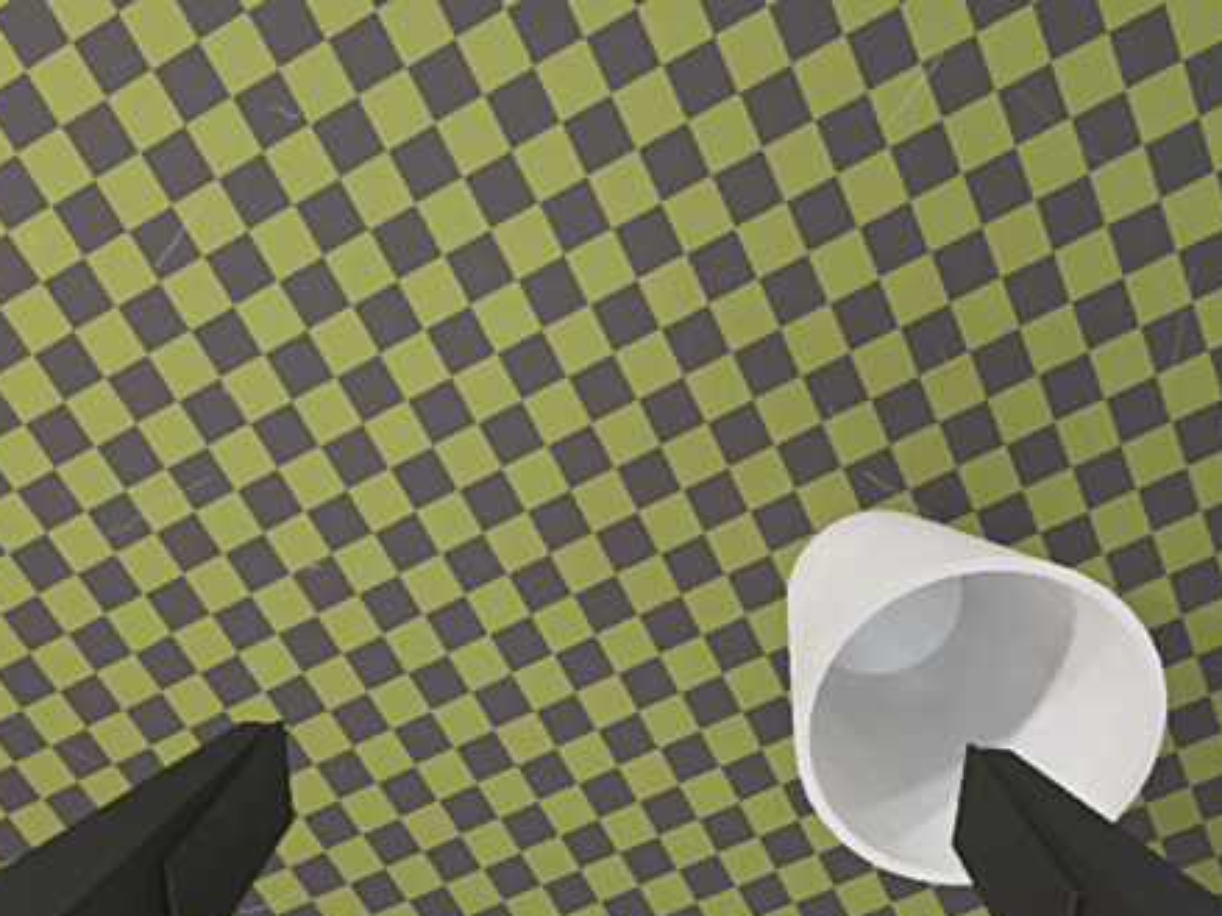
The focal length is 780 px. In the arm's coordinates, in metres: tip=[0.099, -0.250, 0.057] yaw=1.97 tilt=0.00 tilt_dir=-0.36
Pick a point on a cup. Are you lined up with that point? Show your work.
Cup: pixel (956, 683)
Going straight down, the gripper lands at: (634, 509)
Offset right in the image ≈ 0.101 m
Offset up in the image ≈ -0.046 m
Image right, in the arm's axes = (cos(yaw), sin(yaw)) = (cos(1.97), sin(1.97)) = (-0.389, 0.921)
Image up, in the arm's axes = (-sin(yaw), cos(yaw)) = (-0.921, -0.389)
Move = offset right × image right + offset up × image up = 0.101 × (-0.389, 0.921) + (-0.046) × (-0.921, -0.389) = (0.003, 0.111) m
Goal = tip + move = (0.099, -0.250) + (0.003, 0.111) = (0.102, -0.139) m
Distance to move = √(0.003² + 0.111²) = 0.111 m
Lined up (within 0.02 m)? 0.111 ≥ 0.02, so no
